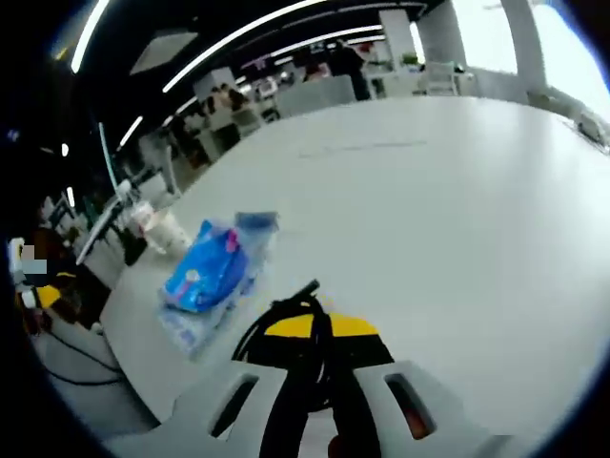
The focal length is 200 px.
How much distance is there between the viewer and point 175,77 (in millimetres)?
2752

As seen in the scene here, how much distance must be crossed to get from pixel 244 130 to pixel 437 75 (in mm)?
3089

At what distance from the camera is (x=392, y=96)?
2424 mm

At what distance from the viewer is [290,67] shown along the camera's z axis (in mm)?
2715

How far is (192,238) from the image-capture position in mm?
350

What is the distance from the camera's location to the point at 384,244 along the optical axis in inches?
8.31

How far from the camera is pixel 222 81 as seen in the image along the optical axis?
3.041m

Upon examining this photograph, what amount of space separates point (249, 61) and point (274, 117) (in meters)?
1.408

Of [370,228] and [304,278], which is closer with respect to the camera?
[304,278]

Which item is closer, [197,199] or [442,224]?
[442,224]

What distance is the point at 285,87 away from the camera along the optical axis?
297.6 cm

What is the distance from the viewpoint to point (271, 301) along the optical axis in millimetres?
200

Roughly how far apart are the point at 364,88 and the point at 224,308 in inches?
114.75

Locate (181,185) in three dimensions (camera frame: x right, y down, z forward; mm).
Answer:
(-2562, -729, 3232)

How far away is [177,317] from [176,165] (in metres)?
4.641

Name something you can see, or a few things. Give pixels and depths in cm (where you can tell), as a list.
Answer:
- packet (210, 276): 22.8 cm
- cable (275, 319)

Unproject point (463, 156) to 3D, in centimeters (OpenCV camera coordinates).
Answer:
(27.8, -12.6, 28.8)

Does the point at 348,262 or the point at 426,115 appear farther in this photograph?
the point at 426,115
